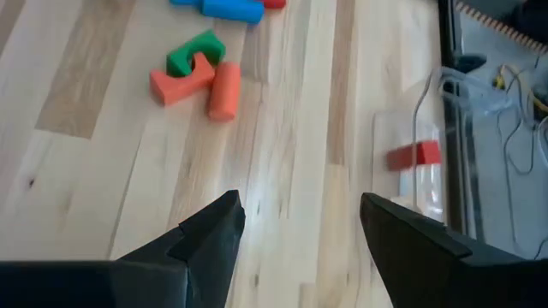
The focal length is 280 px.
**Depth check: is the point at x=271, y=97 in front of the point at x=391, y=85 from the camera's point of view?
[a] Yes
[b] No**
a

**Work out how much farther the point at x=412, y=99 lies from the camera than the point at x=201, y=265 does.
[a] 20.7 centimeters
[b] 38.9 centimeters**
b

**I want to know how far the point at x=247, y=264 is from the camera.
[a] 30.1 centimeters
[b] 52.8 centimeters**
a

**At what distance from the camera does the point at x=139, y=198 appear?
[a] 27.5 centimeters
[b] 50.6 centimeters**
a

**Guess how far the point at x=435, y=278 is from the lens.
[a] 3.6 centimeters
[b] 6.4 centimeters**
b

